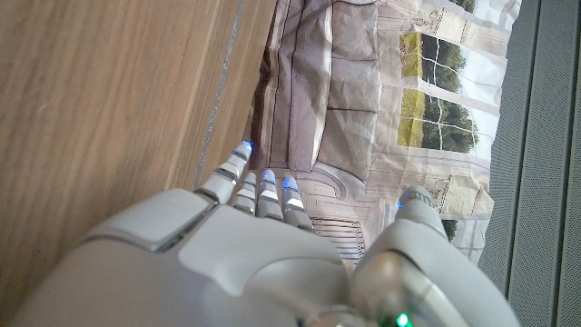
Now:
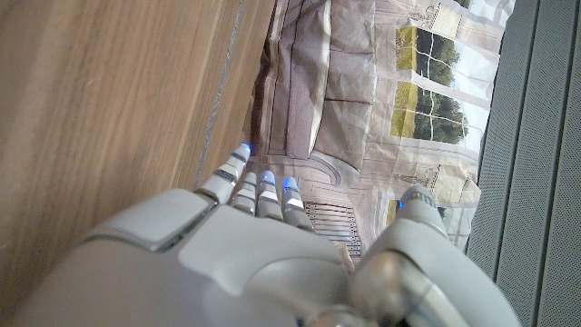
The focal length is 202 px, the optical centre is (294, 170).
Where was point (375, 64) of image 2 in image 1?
[379, 72]
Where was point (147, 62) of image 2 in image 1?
[126, 77]
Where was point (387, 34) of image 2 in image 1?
[390, 40]
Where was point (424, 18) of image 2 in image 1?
[428, 24]
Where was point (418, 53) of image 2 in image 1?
[423, 59]
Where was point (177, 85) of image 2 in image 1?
[165, 102]
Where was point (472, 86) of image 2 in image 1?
[480, 92]
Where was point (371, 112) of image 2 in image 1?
[377, 121]
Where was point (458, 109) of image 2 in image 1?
[468, 116]
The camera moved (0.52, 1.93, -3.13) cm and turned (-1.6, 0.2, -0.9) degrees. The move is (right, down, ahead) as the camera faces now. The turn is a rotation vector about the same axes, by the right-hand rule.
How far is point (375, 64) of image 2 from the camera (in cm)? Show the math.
In image 1: (379, 72)
Lens distortion: small, but non-square pixels can throw off triangulation
Depth by eye ≈ 63.6 cm
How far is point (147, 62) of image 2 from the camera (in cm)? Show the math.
In image 1: (126, 77)
Lens distortion: small, but non-square pixels can throw off triangulation
Depth by eye ≈ 18.6 cm
